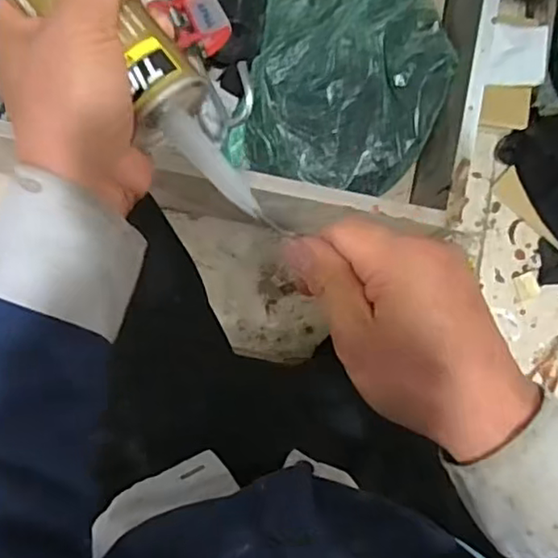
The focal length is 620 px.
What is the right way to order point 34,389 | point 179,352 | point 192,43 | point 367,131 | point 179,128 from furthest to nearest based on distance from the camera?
point 367,131, point 192,43, point 179,352, point 179,128, point 34,389

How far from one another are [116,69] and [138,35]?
27 millimetres

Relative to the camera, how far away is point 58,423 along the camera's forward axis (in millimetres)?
265

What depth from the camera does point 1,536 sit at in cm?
24.0

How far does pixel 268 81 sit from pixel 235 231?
0.18 m

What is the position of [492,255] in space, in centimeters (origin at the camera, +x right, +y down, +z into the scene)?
(27.6, -2.7, 86.2)

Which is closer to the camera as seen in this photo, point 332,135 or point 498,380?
point 498,380

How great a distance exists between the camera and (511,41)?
2.791 feet

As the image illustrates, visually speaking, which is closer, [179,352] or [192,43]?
[179,352]

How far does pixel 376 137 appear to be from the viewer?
2.533 feet

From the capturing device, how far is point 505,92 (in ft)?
2.81

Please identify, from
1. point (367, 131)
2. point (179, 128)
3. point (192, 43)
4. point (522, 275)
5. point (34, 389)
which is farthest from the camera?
point (522, 275)

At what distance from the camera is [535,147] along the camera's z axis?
2.852 ft

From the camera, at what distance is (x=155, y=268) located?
55.5cm

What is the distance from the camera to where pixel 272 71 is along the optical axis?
0.74m

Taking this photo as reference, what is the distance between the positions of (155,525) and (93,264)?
0.19 m

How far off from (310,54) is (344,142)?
105 mm

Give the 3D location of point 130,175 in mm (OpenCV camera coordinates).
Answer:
(-72, -49, 301)

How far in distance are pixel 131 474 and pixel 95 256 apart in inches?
9.18

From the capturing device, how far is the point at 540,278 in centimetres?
86.7

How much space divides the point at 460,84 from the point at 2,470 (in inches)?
25.63

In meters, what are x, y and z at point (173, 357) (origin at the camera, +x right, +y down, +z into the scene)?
(-0.087, 0.065, 0.502)

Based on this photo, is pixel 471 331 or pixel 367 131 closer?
pixel 471 331
